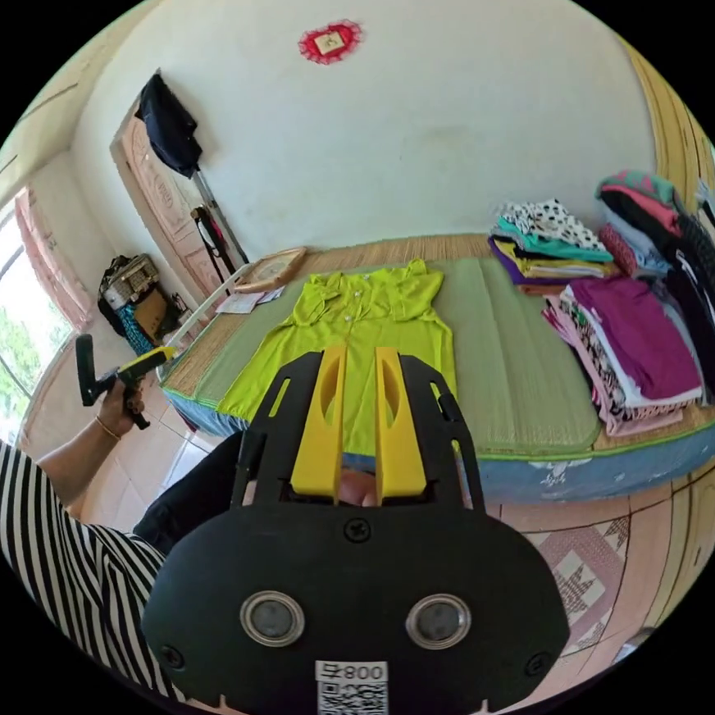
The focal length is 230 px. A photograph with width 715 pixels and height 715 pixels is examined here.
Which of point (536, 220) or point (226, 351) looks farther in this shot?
point (226, 351)

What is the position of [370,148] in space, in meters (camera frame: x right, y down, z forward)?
(0.056, -0.943, 0.775)

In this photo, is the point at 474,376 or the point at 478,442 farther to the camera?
the point at 474,376

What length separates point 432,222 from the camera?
3.232 ft

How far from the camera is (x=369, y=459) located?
0.440 meters

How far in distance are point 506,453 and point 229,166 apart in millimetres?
1743

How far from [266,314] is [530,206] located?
1.226 m

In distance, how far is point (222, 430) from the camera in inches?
29.24

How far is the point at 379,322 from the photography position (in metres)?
0.708

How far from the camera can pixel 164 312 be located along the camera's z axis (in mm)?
2006

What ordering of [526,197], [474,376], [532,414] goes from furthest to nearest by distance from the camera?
[526,197] → [474,376] → [532,414]

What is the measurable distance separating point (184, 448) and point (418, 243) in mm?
2057

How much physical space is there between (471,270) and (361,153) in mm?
739

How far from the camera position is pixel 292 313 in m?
0.897

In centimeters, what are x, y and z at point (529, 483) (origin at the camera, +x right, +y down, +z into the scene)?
(34.5, 25.6, 34.3)

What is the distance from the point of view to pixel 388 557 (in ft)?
0.131

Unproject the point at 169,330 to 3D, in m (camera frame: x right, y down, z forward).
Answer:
(-2.040, -0.285, 1.983)

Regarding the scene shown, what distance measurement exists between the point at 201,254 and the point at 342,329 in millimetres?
1700

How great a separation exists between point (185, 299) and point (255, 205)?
157.8cm

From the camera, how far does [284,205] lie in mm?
1093

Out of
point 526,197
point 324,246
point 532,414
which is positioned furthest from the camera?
point 324,246

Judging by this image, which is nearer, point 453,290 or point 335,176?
point 453,290

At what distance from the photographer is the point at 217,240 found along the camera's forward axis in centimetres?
127.3
